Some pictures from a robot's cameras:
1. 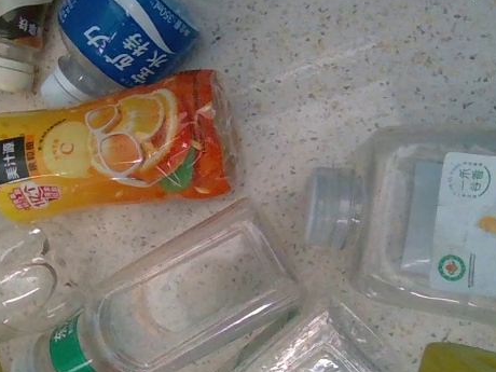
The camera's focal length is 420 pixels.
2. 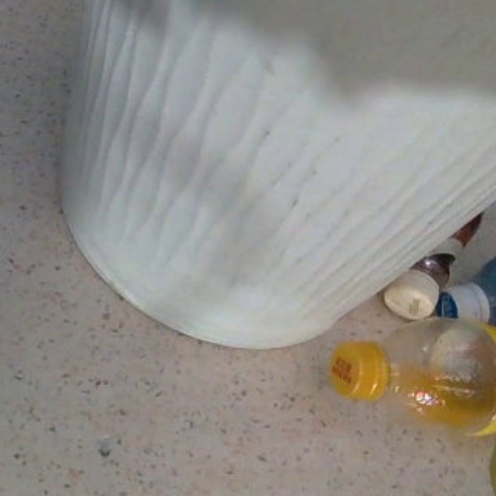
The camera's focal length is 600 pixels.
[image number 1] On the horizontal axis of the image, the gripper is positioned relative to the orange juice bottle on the right.
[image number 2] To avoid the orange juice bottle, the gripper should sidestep left.
